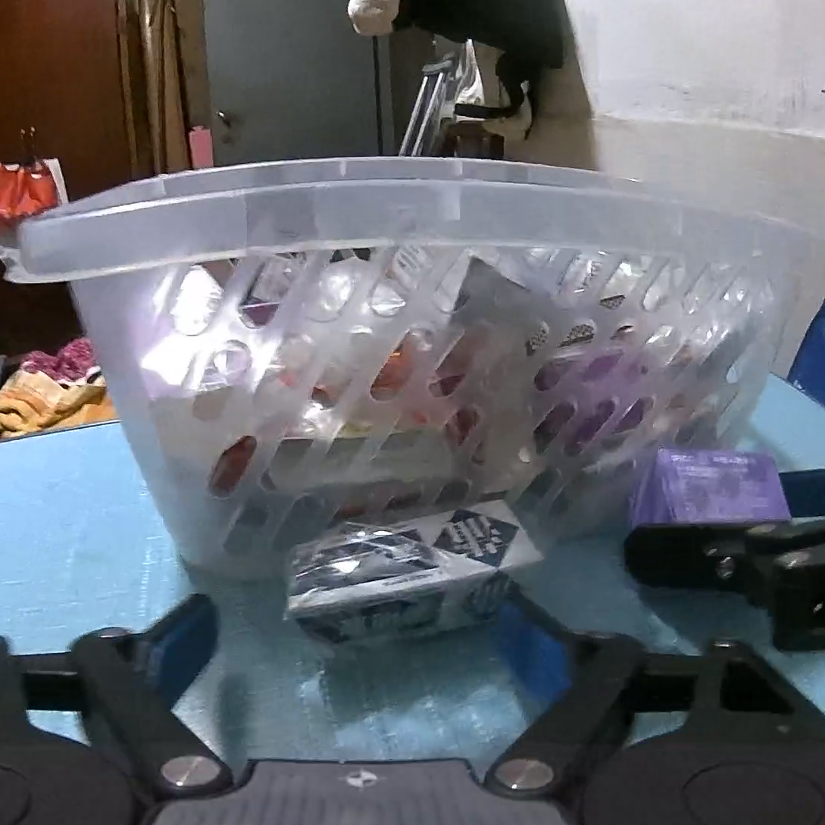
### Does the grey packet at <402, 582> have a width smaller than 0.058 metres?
Yep

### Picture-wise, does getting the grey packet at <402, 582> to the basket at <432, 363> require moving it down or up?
Up

